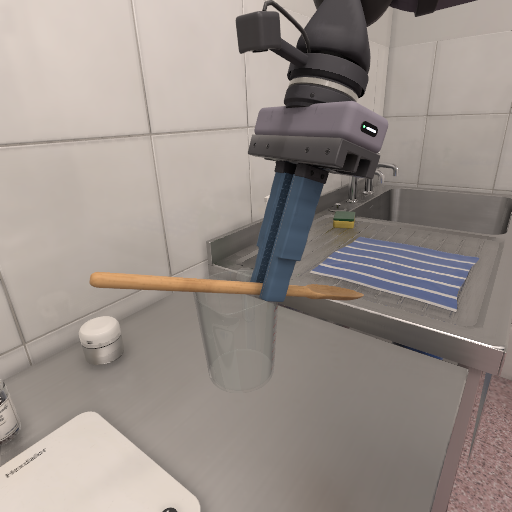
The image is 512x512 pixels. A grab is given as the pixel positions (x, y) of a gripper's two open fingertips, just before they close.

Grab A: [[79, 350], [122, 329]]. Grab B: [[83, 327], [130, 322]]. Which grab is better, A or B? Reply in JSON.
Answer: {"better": "A", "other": "misses"}

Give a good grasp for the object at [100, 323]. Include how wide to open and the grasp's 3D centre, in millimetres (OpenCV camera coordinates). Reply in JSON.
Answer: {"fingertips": [[74, 348], [127, 332]], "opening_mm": 82, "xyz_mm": [-255, 140, 573]}

